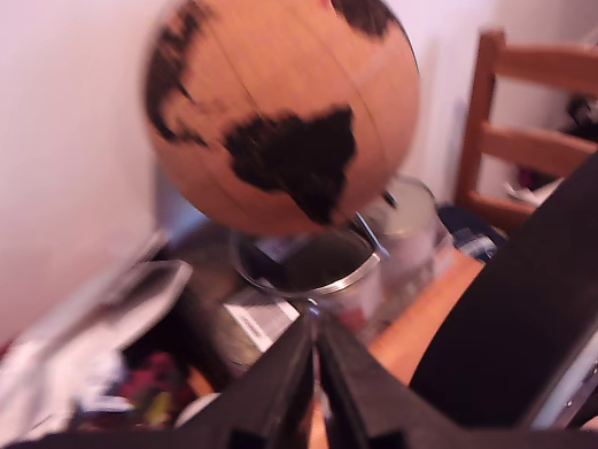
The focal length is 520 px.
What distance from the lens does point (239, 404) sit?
0.289ft

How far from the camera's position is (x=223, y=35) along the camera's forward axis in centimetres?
34.9

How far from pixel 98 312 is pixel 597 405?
1.233 feet

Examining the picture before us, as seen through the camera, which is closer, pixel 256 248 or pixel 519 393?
pixel 519 393

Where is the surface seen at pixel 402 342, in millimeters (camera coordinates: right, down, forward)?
(115, 132, 586)

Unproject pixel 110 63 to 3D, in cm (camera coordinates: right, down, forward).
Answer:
(-17.2, -14.7, 46.9)

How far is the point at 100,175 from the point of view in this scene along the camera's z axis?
1.692 ft

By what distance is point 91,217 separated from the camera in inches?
20.98

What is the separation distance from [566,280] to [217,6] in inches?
11.44

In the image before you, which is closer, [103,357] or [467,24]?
[103,357]

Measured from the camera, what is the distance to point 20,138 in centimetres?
44.9

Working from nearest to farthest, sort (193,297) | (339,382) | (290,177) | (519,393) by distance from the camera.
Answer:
(339,382)
(519,393)
(290,177)
(193,297)

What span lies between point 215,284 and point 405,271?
20.9 centimetres

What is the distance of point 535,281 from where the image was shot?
0.567ft

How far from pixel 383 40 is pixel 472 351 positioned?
0.258 metres

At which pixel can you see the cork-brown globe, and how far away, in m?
(279,93), 0.345 m

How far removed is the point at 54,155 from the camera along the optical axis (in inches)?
18.74

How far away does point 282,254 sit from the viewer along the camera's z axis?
565 mm
